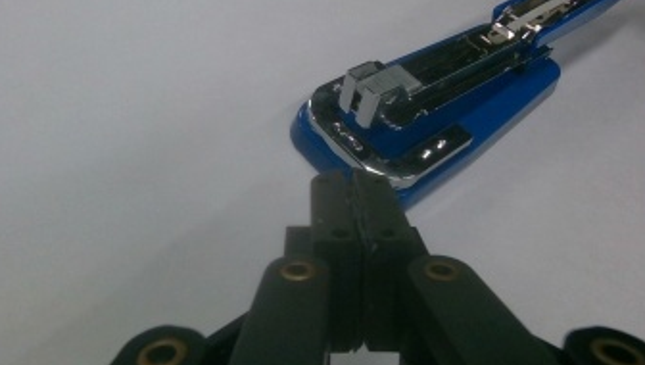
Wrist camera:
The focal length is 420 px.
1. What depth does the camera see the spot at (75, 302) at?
Roughly 4.6 inches.
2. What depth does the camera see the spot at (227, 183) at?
Roughly 5.8 inches.
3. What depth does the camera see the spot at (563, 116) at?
Roughly 7.8 inches.
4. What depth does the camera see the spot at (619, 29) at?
Roughly 10.0 inches.
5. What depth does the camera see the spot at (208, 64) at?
Roughly 7.2 inches.
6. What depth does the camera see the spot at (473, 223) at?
Roughly 6.1 inches.
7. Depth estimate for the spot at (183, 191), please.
Roughly 5.6 inches.
